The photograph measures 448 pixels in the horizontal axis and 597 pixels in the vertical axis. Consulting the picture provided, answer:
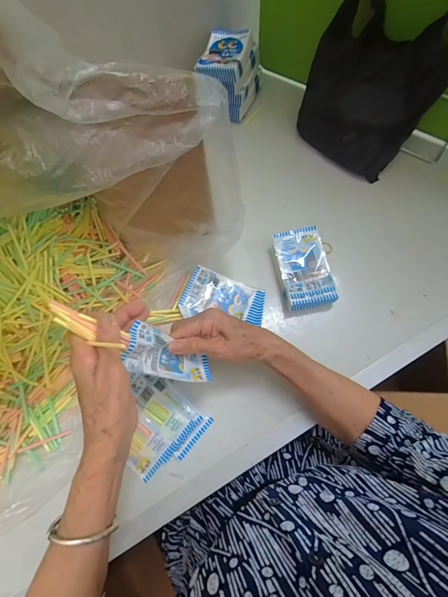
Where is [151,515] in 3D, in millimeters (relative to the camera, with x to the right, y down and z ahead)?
(-89, 265, 371)

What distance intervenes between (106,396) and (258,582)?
0.629 feet

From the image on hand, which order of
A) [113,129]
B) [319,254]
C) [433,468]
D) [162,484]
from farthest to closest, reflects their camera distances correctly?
[319,254], [162,484], [433,468], [113,129]

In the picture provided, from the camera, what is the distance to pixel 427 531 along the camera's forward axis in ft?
0.722

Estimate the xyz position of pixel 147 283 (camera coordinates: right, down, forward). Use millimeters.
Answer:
(-115, -22, 456)

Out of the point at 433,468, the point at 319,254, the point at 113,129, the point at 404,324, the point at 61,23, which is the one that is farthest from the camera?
the point at 404,324

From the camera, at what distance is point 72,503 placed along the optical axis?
255mm

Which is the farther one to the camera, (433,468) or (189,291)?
(189,291)

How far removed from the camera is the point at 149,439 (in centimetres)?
38.2

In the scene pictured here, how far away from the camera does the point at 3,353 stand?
398 millimetres

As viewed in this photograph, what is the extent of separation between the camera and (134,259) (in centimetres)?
45.8

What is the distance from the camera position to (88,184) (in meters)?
0.255

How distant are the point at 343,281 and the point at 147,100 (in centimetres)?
78.8

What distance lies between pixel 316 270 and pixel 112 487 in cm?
35.9

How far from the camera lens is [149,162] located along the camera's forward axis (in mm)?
265

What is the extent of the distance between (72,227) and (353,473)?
470 mm

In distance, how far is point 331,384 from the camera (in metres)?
0.349

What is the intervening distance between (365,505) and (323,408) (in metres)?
0.107

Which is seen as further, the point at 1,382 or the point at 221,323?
the point at 1,382

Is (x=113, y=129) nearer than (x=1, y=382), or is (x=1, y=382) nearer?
(x=113, y=129)

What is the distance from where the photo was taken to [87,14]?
23.21 inches

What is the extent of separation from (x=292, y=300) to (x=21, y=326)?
1.218ft

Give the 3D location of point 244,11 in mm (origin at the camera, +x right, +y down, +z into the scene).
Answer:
(34, -485, 512)
